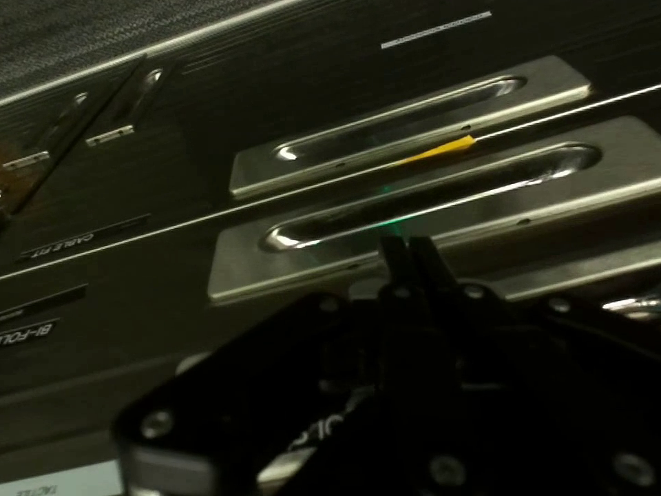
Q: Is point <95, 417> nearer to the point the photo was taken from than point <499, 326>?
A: no
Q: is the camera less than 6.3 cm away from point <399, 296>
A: no
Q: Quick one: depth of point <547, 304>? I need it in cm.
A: 12.5
